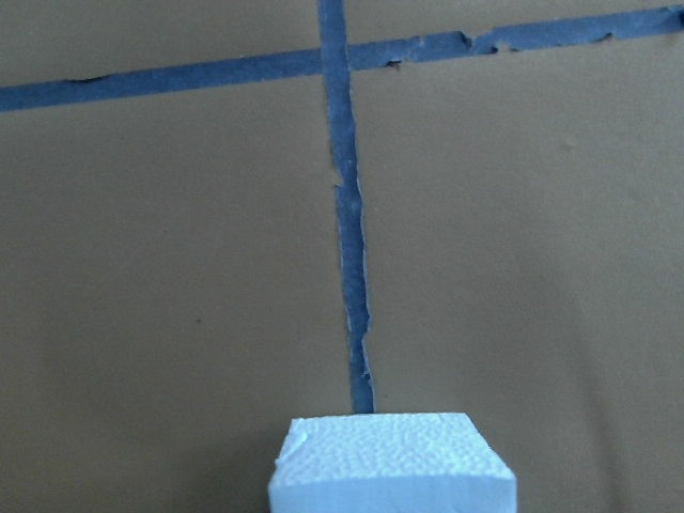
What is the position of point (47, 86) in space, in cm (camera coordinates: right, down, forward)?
(-11.5, -6.6, 19.2)

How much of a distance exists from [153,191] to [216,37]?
0.208 feet

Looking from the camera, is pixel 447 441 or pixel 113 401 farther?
pixel 113 401

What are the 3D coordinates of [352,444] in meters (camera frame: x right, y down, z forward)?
(0.002, 0.052, 0.136)

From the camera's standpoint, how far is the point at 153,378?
7.21 inches

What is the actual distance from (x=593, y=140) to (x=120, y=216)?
0.579 feet

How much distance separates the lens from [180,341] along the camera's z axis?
183mm

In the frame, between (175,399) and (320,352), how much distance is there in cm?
5.6

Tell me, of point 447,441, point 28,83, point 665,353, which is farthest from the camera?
point 28,83

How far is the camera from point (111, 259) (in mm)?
187

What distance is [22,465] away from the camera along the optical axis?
18.5cm

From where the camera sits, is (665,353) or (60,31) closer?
(665,353)

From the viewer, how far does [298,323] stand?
181 mm

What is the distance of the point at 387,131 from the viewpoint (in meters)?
0.182

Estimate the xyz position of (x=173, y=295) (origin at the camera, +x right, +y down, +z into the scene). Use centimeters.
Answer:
(-6.3, 1.5, 18.4)

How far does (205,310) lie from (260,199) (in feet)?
0.151

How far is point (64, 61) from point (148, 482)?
6.44 inches

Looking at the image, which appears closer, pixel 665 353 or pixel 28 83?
pixel 665 353

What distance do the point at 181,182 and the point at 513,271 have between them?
12.7cm

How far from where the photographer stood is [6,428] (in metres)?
0.186

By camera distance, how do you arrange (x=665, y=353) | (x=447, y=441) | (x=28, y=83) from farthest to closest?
(x=28, y=83), (x=665, y=353), (x=447, y=441)

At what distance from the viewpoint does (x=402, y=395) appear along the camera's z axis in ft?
0.580

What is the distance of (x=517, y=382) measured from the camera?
174 millimetres
